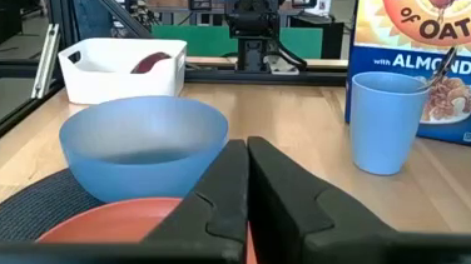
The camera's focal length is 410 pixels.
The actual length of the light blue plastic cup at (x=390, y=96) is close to 11.9 centimetres.
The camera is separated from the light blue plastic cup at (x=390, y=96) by 40.8 centimetres.
